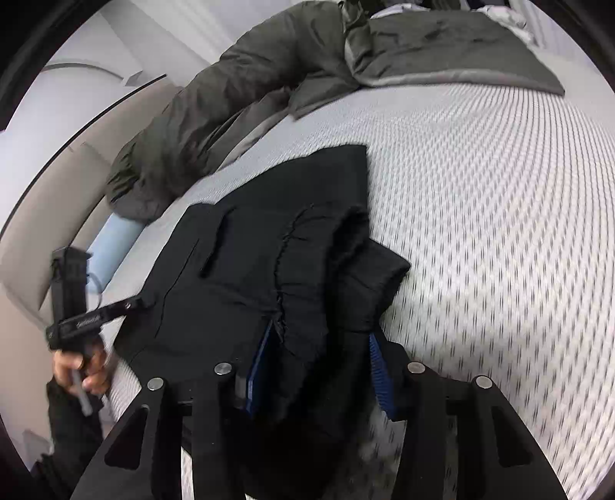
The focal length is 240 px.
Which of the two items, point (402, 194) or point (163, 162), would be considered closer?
point (402, 194)

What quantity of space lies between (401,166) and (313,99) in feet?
1.35

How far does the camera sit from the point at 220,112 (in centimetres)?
54.8

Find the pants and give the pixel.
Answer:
(277,246)

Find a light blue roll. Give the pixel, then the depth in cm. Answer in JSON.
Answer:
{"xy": [115, 242], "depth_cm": 64.1}

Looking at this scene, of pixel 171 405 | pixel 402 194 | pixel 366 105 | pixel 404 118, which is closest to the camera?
pixel 171 405

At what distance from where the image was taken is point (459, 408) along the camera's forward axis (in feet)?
0.18

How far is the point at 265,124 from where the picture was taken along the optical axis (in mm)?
566

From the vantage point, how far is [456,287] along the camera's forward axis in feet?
0.44

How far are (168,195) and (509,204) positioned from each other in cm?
83.9

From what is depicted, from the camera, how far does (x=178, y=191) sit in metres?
0.64

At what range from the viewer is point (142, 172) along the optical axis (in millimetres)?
616

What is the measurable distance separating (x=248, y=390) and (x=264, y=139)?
0.60 meters

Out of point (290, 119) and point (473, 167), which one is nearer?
point (473, 167)

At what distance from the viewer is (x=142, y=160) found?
1.976ft

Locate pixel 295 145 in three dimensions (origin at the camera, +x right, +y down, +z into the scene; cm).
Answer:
(-3.6, -21.6, 39.8)

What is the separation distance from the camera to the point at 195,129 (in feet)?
1.77

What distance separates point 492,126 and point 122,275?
0.93 metres

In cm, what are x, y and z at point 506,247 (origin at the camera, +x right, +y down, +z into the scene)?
(13.5, -1.0, 12.6)
